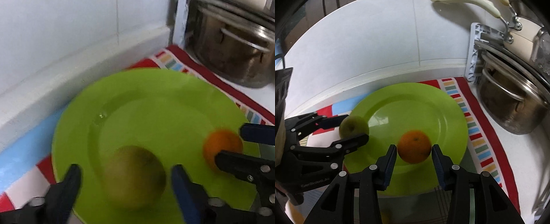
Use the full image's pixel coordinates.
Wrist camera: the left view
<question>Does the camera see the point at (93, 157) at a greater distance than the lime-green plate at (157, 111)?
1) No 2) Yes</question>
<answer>1</answer>
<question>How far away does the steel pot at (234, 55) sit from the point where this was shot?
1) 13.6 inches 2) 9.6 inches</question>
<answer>2</answer>
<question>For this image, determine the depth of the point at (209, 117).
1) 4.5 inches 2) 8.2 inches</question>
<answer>2</answer>
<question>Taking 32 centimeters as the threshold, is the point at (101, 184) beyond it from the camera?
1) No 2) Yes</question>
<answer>1</answer>
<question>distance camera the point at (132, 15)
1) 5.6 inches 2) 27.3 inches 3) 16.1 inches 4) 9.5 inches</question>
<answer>4</answer>
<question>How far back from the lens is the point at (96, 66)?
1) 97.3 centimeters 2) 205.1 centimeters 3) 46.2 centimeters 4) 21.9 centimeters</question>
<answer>4</answer>
